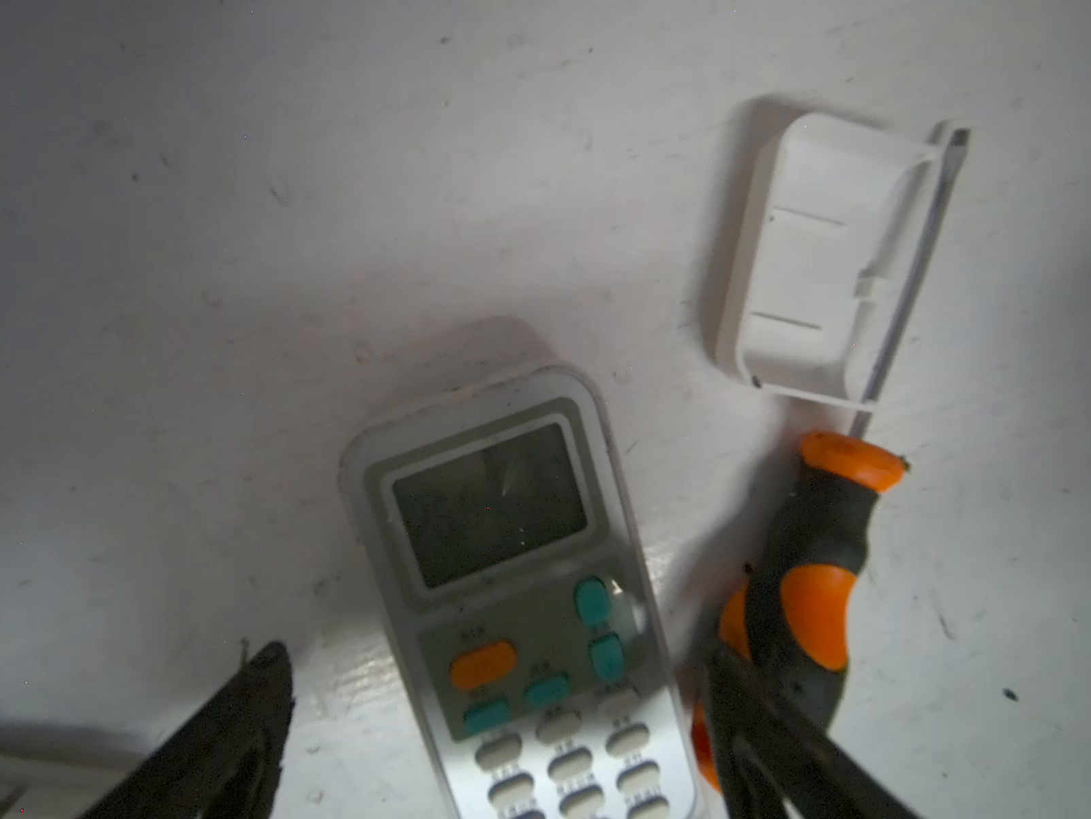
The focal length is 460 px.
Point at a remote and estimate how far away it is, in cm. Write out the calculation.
Pixel: (515, 589)
Endpoints: (394, 655), (651, 583)
Span in pixels = √((651 − 394)² + (655 − 583)²) = 267 px
Physical span ≈ 5.6 cm
Distance = focal length × physical span ÷ span in pixels = 460 × 5.6 ÷ 267 = 9.6 cm
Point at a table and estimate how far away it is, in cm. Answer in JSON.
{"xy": [124, 282], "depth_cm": 9.4}
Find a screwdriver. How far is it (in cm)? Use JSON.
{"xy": [811, 567], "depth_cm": 10.3}
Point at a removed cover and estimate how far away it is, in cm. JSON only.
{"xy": [796, 263], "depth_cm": 10.9}
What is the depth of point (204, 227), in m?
0.09
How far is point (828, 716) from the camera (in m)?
0.10
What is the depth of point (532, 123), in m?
0.10
